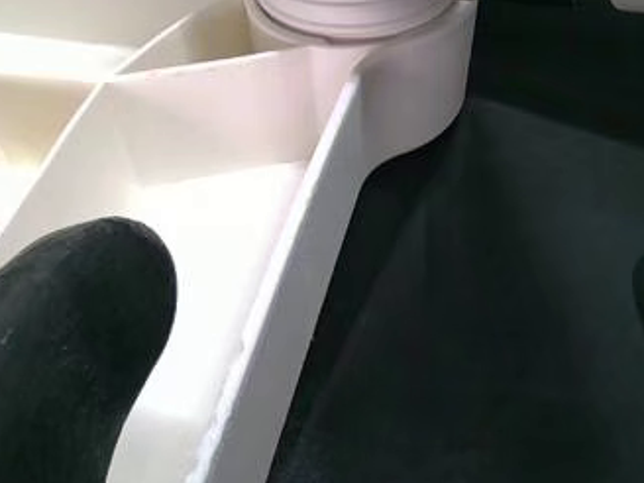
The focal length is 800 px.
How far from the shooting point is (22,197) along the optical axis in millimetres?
145

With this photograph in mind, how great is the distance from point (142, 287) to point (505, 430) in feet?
0.26

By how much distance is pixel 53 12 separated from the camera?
0.21 m

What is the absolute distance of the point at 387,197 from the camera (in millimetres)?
186

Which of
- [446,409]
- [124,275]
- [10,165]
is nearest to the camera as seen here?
[124,275]

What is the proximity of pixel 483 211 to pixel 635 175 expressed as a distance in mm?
36

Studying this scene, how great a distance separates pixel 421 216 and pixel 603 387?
5.4cm

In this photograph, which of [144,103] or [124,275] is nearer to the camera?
[124,275]

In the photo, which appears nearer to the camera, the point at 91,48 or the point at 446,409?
the point at 446,409

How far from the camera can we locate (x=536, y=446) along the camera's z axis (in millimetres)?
142

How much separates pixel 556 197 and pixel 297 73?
6.3 cm

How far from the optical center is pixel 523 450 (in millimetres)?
142

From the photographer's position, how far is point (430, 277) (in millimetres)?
169

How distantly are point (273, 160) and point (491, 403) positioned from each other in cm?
7.4

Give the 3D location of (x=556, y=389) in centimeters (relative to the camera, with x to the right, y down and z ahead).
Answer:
(4.3, 2.7, 14.8)

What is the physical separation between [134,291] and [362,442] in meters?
0.07

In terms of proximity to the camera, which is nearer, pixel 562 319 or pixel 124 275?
pixel 124 275

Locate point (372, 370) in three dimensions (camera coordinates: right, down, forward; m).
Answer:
(0.010, 0.025, 0.157)

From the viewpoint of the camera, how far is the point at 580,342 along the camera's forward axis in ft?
0.51

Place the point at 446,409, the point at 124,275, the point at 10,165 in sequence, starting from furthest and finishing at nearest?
1. the point at 10,165
2. the point at 446,409
3. the point at 124,275

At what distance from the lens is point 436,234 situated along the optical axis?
0.17 metres

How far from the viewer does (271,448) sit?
13.9 cm

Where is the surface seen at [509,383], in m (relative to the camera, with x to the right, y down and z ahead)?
(0.035, 0.026, 0.150)
